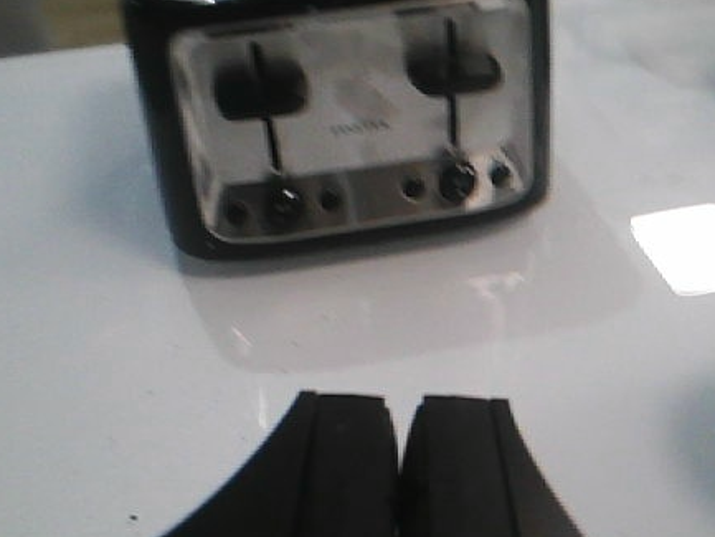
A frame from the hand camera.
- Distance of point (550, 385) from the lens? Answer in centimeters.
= 44.3
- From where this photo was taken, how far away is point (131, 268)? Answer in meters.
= 0.563
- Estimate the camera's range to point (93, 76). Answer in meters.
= 0.823
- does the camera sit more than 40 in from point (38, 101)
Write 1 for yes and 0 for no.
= 0
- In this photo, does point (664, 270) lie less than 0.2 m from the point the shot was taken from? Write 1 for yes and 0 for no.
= 0
